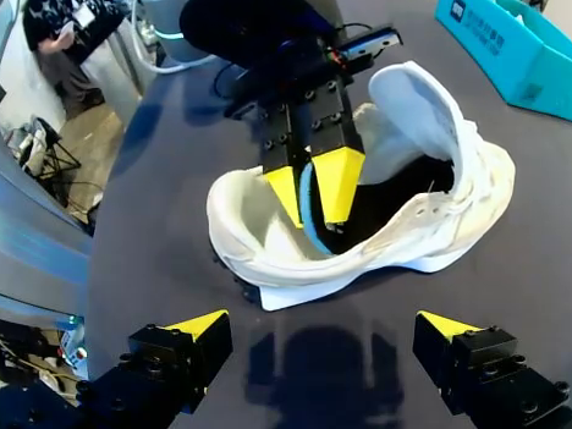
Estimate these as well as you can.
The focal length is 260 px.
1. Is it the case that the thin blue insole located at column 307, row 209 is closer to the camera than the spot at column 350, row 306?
yes
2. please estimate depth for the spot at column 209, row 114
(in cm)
The spot at column 209, row 114 sits about 33.5 centimetres away.
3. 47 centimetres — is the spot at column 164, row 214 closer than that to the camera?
yes
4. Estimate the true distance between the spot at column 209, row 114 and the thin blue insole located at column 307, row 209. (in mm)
They're about 269 millimetres apart.
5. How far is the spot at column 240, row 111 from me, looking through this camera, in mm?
181 millimetres or so.
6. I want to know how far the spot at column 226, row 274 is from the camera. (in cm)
The depth is 23.6 centimetres.
